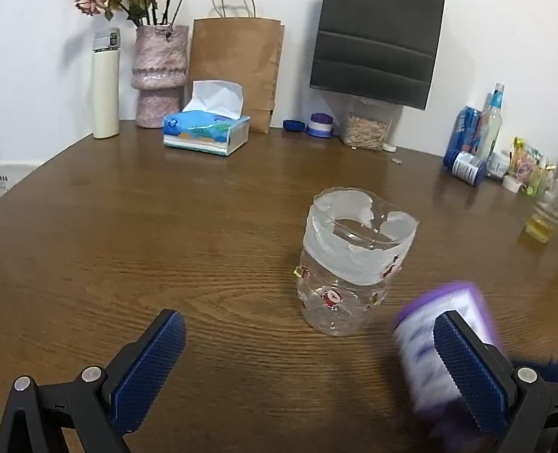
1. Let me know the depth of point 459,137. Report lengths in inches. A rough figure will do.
27 in
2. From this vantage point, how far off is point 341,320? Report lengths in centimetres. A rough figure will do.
19 cm
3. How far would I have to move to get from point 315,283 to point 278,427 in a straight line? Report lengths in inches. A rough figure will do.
4 in
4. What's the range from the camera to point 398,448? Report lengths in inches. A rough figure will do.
5 in
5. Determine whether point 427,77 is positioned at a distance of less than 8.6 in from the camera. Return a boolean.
false
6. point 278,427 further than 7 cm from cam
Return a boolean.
true
